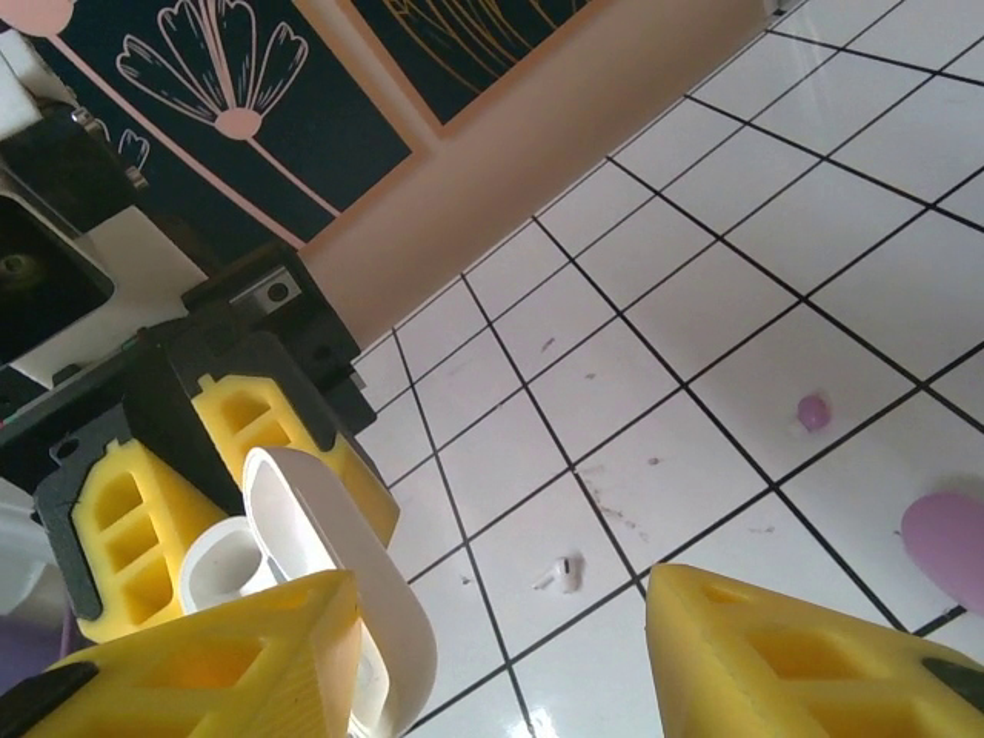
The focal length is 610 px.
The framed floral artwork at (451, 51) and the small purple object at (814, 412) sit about 49 centimetres from each other.
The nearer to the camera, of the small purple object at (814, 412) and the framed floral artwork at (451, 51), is the small purple object.
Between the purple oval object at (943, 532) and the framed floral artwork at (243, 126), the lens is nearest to the purple oval object.
